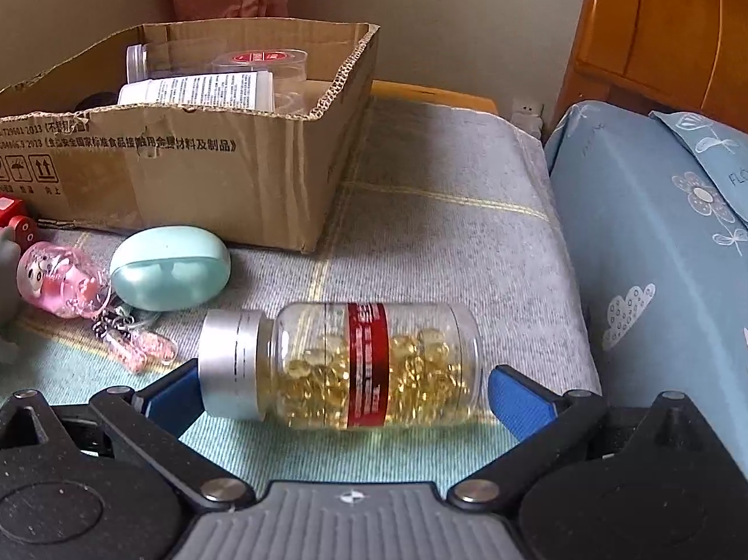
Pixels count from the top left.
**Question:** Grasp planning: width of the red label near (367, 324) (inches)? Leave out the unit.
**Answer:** 0.4

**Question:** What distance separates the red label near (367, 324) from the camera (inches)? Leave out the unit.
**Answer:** 5.0

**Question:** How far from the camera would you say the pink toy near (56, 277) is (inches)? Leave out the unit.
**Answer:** 6.5

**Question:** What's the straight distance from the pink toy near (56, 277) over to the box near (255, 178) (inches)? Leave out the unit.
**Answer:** 4.2

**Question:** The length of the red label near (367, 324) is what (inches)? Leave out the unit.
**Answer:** 1.5

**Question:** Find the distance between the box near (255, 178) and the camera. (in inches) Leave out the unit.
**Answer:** 7.3

